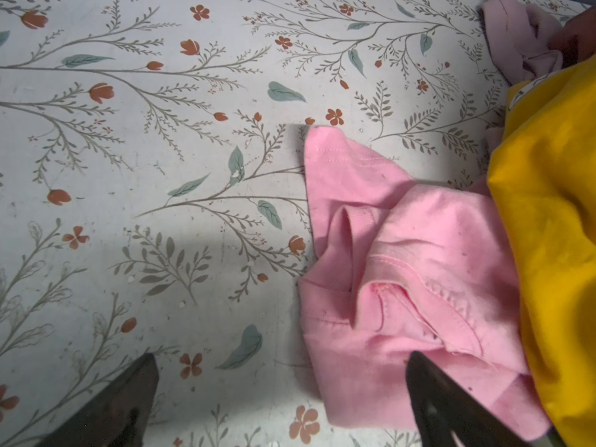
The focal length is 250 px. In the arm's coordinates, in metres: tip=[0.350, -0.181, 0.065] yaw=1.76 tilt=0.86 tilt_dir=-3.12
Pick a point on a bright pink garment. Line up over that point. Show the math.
Bright pink garment: at (387, 251)
Spot straight below the gripper: (260, 356)
Gap right in the image ≈ 0.066 m
Gap up in the image ≈ 0.051 m
Image right, in the arm's axes = (cos(yaw), sin(yaw)) = (cos(1.76), sin(1.76)) = (-0.188, 0.982)
Image up, in the arm's axes = (-sin(yaw), cos(yaw)) = (-0.982, -0.188)
Move = gap right × image right + gap up × image up = 0.066 × (-0.188, 0.982) + 0.051 × (-0.982, -0.188) = (-0.062, 0.055) m
Target = tip + move = (0.350, -0.181) + (-0.062, 0.055) = (0.288, -0.126) m
Length of the move = √((-0.062)² + 0.055²) = 0.083 m
Lined up before the move (within 0.02 m)? 0.083 ≥ 0.02, so no
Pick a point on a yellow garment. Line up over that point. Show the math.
Yellow garment: at (573, 194)
Spot straight below the gripper: (260, 356)
Gap right in the image ≈ 0.158 m
Gap up in the image ≈ 0.076 m
Image right, in the arm's axes = (cos(yaw), sin(yaw)) = (cos(1.76), sin(1.76)) = (-0.188, 0.982)
Image up, in the arm's axes = (-sin(yaw), cos(yaw)) = (-0.982, -0.188)
Move = gap right × image right + gap up × image up = 0.158 × (-0.188, 0.982) + 0.076 × (-0.982, -0.188) = (-0.104, 0.141) m
Target = tip + move = (0.350, -0.181) + (-0.104, 0.141) = (0.246, -0.040) m
Length of the move = √((-0.104)² + 0.141²) = 0.175 m
Lined up before the move (within 0.02 m)? 0.175 ≥ 0.02, so no
